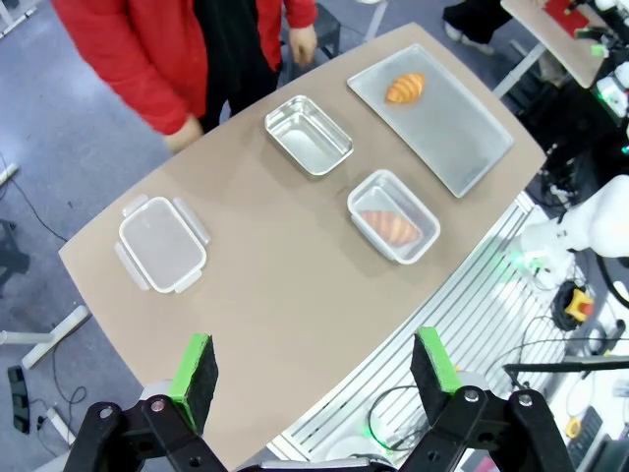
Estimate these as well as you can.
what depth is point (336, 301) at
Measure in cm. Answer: 71.2 cm
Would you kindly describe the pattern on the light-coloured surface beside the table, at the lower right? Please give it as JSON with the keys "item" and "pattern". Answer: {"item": "light-coloured surface beside the table", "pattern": "parallel straight grooves or stripes"}
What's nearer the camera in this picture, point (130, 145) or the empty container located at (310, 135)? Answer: The empty container located at (310, 135)
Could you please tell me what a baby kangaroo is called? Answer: A baby kangaroo is called a joey.
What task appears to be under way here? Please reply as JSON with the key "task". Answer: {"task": "moving croissants between a tray and a food container"}
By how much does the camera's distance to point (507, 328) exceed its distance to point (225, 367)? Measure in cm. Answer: 25.6 cm
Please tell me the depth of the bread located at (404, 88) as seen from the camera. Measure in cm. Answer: 83.0 cm
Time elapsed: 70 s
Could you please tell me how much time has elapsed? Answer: 70 seconds
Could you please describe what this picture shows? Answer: A robot gripper's view looks down on a tan table holding a metal container, a clear container, a lid with side clips, a grey tray and two croissants, with a person in a red jacket standing nearby.
